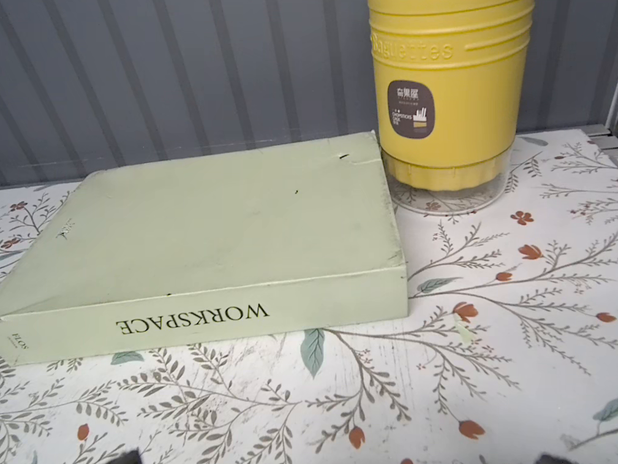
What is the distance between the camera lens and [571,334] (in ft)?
0.754

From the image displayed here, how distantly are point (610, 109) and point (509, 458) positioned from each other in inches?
15.14

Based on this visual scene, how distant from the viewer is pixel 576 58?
1.288ft

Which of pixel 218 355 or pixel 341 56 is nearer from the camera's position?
pixel 218 355

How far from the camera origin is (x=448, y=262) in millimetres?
294

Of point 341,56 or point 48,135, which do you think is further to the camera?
point 48,135

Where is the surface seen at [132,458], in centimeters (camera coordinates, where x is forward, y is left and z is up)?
(9.3, 3.9, -4.7)

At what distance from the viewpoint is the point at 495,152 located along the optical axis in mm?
298

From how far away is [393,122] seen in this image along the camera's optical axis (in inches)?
12.48

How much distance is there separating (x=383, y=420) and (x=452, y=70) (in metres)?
0.207

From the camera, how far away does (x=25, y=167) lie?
1.928 feet

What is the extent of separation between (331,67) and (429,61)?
20.2 centimetres

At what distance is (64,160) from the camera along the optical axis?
1.886 feet

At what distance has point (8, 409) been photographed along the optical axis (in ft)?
0.869

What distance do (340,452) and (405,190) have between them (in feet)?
0.672

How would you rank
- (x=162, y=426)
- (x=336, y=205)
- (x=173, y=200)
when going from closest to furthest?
1. (x=162, y=426)
2. (x=336, y=205)
3. (x=173, y=200)

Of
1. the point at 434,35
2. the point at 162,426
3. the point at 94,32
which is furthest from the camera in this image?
the point at 94,32

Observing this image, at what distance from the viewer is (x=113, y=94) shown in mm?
513

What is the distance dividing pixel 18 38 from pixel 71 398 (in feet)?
1.352

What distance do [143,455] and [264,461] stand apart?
67 millimetres

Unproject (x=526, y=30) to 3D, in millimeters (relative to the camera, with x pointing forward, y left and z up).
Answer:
(263, -144, 123)

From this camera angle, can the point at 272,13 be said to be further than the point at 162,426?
Yes

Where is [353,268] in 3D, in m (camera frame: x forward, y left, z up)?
(0.248, -0.028, -0.021)
